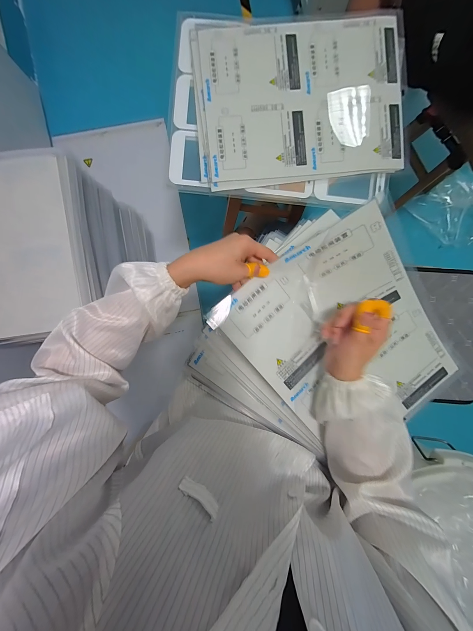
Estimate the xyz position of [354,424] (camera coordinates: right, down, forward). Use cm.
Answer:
(17.0, 15.8, 33.0)

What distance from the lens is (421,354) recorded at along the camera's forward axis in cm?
40.4

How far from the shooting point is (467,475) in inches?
18.69

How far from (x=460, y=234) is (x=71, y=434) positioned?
1513mm

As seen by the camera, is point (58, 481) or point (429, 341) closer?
point (58, 481)

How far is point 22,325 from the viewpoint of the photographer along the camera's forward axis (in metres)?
0.552

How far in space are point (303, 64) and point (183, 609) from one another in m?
0.738

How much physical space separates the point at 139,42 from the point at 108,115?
657 millimetres

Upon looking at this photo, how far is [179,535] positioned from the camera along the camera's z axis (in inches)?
7.88

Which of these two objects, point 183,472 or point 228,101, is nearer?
point 183,472

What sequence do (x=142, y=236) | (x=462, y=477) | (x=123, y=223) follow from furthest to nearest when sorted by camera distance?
1. (x=142, y=236)
2. (x=123, y=223)
3. (x=462, y=477)

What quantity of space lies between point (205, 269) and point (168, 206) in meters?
1.060

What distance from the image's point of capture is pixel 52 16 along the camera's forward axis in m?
1.244

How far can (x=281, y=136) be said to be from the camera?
0.431m

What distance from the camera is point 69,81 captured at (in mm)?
1287

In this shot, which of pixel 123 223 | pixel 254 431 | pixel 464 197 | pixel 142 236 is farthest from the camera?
pixel 464 197

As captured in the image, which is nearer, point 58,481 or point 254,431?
point 58,481

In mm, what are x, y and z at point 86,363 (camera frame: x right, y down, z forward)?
(-187, 60, 290)

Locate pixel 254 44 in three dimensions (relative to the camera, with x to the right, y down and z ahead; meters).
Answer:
(0.033, -0.493, 0.424)

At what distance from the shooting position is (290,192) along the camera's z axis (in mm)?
437

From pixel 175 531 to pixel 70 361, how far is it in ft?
0.721

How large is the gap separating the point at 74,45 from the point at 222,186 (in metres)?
1.805

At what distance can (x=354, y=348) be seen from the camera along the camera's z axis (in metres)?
0.311
